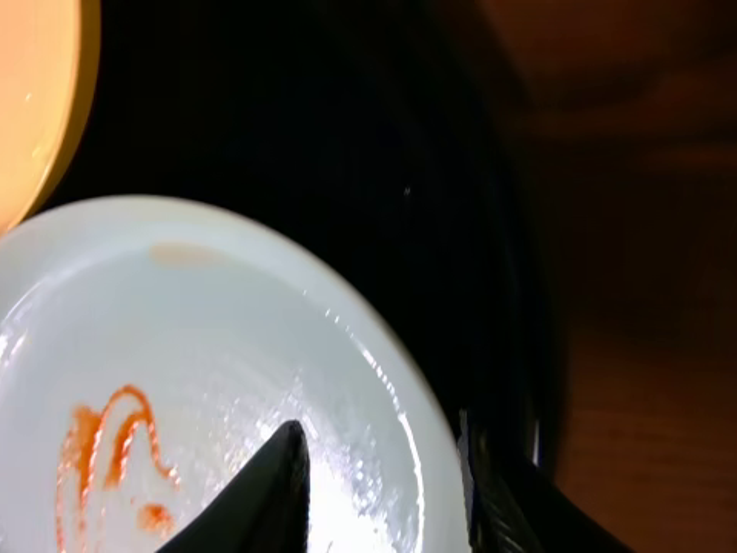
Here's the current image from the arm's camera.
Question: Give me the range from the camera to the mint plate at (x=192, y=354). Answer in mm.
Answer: approx. 150 millimeters

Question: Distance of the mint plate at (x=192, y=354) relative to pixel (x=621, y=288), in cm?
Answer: approx. 12.3 centimeters

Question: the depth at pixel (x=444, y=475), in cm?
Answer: approx. 13.6 centimeters

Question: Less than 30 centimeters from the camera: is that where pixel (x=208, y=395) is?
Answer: yes

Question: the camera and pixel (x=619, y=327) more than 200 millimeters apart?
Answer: no

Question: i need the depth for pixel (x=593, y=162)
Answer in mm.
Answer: approx. 131 millimeters

